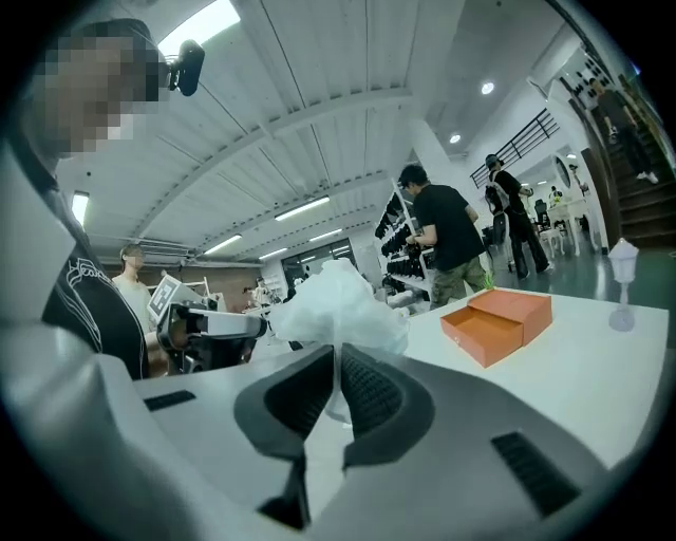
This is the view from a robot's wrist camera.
point (246, 160) camera range ... 1.76 m.
point (250, 210) vs point (259, 138) nearer camera ... Point (259, 138).
point (355, 122) distance from viewpoint ... 1.67 m.
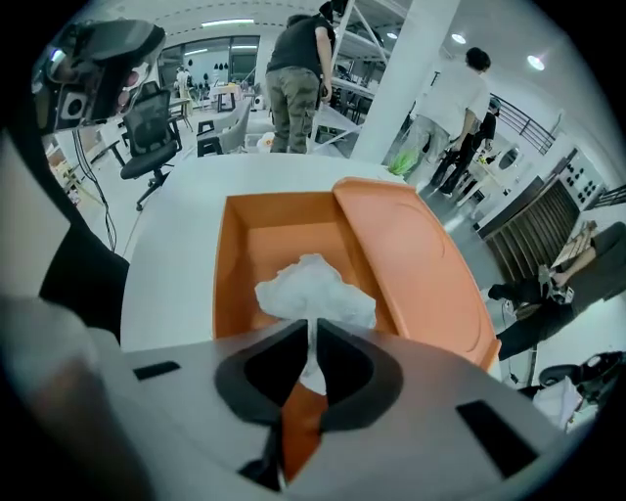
the tray at (256, 244) camera range ... 0.17 m.
point (392, 310) vs point (245, 162) nearer camera ... Point (392, 310).
point (223, 160) distance from viewpoint ... 0.27 m.
